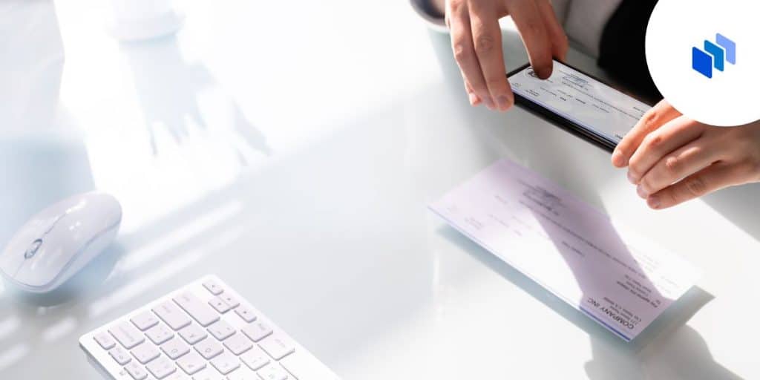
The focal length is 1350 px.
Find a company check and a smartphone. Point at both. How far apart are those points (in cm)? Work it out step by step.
Company check: pixel (567, 246), depth ≈ 104.7 cm
Smartphone: pixel (578, 102), depth ≈ 108.0 cm
Difference in the image plane ≈ 11.5 cm
Depth difference = 108.0 − 104.7 = 3.3 cm
Total distance = √(difference in the image plane² + depth difference²) = √(11.5² + 3.3²) = 12.0 cm
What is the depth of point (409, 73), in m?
1.270
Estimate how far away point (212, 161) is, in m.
1.145
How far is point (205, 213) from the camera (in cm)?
109.1
